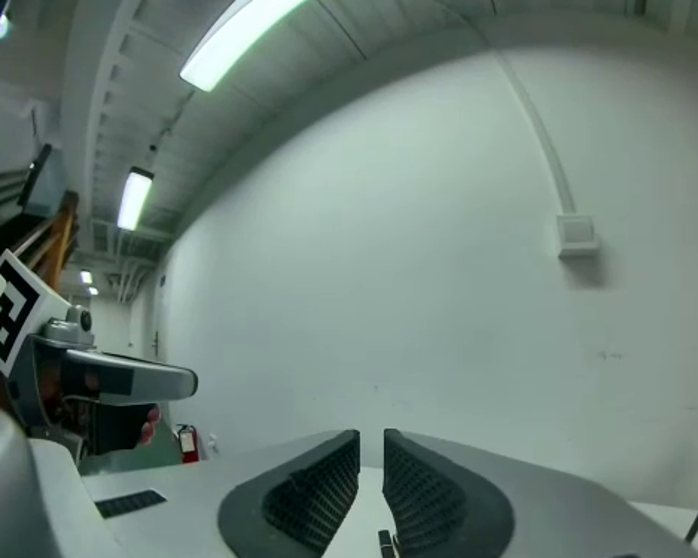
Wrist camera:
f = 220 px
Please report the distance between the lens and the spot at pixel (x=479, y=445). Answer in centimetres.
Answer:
39.6 centimetres
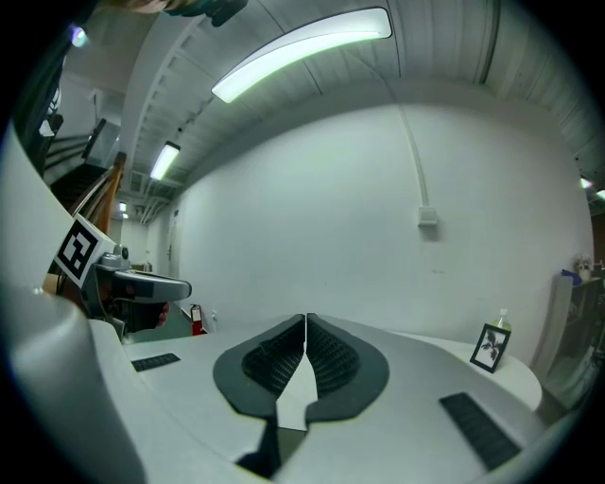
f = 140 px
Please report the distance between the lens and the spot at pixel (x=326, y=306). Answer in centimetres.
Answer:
80.9 centimetres
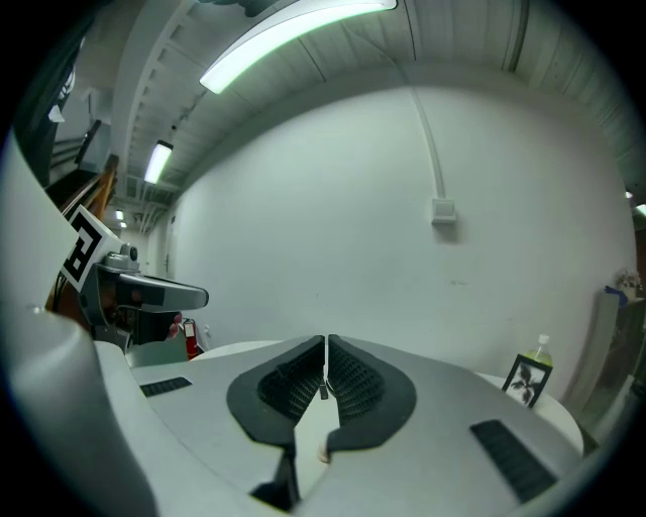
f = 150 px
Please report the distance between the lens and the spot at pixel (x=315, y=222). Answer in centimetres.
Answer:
75.7 centimetres
